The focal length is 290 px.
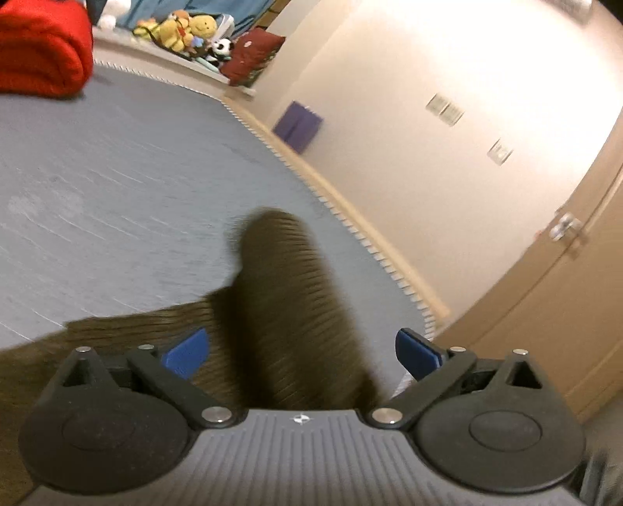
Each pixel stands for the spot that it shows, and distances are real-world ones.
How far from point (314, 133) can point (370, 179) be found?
0.40m

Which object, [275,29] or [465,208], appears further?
[275,29]

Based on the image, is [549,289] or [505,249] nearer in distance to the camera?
[549,289]

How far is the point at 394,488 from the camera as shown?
0.04m

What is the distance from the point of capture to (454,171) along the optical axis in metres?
1.11

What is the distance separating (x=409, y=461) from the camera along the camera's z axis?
46 mm

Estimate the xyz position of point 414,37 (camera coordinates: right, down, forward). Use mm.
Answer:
(578, -1164, 1114)

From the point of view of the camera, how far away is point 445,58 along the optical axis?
105.5 cm

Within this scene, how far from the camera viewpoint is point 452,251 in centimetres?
114.2

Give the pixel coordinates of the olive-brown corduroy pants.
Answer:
[280, 295]

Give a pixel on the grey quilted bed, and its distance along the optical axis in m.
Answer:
(116,187), 0.419 m

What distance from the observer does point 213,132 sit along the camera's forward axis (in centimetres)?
91.0

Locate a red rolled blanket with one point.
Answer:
(39, 46)

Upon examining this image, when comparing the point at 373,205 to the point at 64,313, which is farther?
the point at 373,205

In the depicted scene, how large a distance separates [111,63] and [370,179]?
1.32 meters

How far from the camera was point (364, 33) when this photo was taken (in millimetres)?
1249

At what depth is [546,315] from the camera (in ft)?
2.44

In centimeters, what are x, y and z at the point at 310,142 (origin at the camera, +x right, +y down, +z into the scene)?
(3.1, -63.4, 147.8)

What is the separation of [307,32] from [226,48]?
0.46m

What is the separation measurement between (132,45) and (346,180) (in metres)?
1.22
